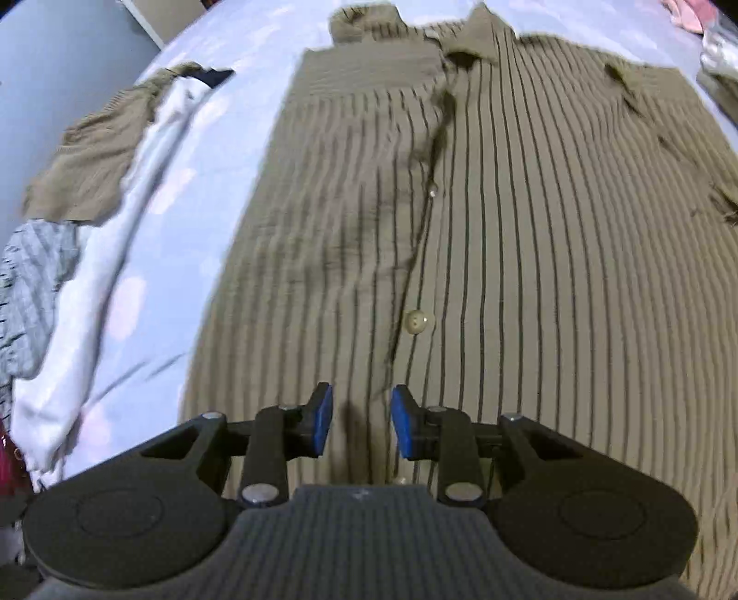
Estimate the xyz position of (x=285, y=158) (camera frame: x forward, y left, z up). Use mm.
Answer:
(258, 67, 124)

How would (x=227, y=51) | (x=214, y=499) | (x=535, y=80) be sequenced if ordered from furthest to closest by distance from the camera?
1. (x=227, y=51)
2. (x=535, y=80)
3. (x=214, y=499)

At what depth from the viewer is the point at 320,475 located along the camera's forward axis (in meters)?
0.177

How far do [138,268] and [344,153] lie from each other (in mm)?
247

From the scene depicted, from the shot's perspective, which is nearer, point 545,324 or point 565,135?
point 545,324

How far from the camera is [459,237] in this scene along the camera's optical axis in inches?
8.50

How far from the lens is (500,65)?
0.276 meters

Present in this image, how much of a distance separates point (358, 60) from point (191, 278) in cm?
28.9

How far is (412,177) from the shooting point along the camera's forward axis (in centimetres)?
22.1

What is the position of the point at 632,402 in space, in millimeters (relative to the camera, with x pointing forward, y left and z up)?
(151, -155, -55)

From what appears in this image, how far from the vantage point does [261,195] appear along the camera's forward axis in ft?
0.804

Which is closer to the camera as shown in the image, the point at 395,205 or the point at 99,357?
the point at 395,205

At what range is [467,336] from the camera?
191mm

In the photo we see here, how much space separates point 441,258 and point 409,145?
89mm

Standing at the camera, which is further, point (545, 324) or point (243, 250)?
point (243, 250)

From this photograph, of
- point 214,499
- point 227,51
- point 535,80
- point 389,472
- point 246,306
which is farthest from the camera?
point 227,51

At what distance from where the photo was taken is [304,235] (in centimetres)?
22.4

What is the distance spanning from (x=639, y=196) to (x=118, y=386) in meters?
0.493

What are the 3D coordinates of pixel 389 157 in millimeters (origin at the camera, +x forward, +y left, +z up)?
(228, -16, 107)

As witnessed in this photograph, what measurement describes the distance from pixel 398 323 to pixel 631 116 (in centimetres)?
31.6

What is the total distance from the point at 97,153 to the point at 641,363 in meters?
0.613

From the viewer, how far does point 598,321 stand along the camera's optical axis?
0.173 m

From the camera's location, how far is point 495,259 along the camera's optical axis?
0.667ft
